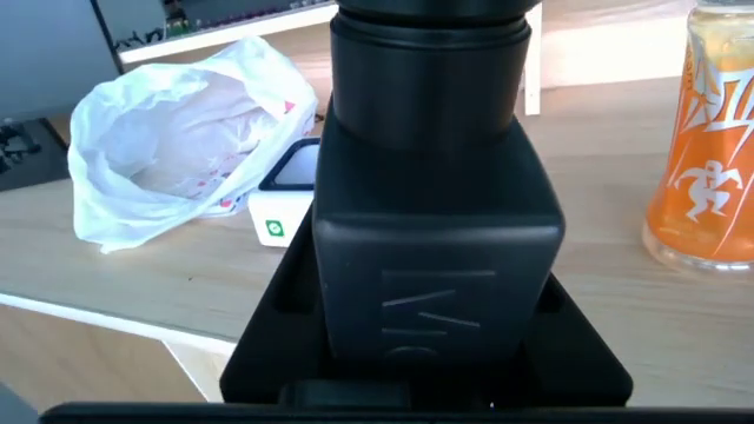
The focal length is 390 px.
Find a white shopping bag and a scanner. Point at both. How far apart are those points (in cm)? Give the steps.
White shopping bag: at (176, 141), depth ≈ 63.6 cm
Scanner: at (289, 194), depth ≈ 33.9 cm
Offset across the image ≈ 27.4 cm
Depth offset = 63.6 − 33.9 = 29.7 cm
Total distance = √(offset across the image² + depth offset²) = √(27.4² + 29.7²) = 40.4 cm
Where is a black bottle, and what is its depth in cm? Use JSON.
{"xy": [430, 224], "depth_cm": 5.5}
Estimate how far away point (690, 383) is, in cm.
19.8
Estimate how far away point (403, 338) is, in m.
0.07
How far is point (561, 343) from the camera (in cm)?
7.4
